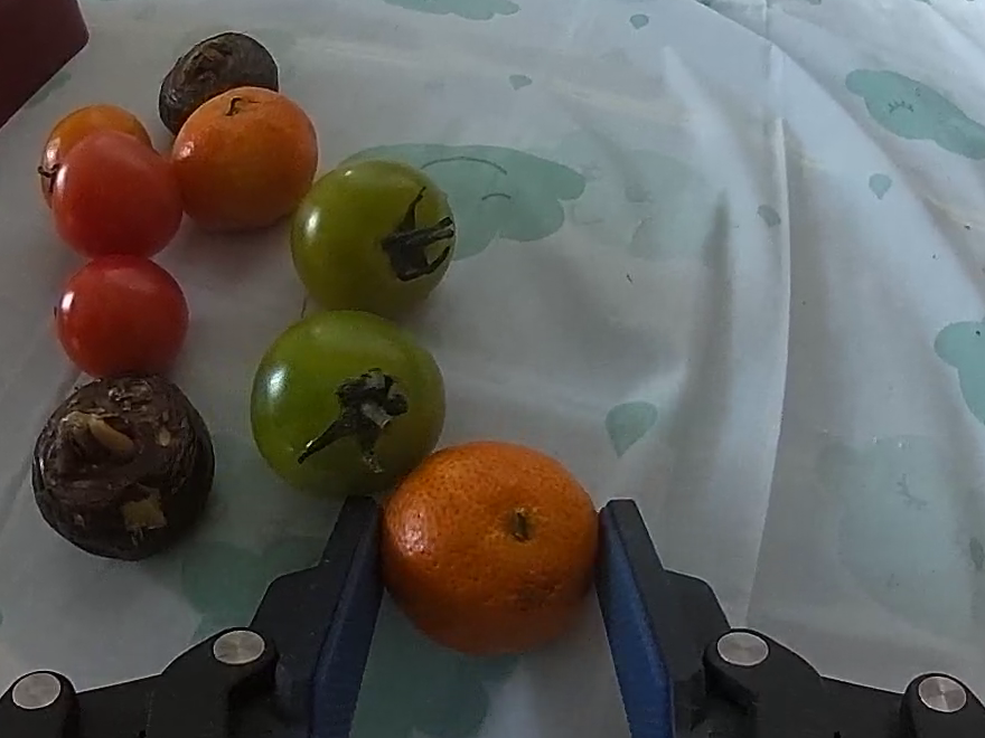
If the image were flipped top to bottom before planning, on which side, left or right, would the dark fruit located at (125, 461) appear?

Left

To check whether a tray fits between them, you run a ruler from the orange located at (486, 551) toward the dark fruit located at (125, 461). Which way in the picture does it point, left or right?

Left

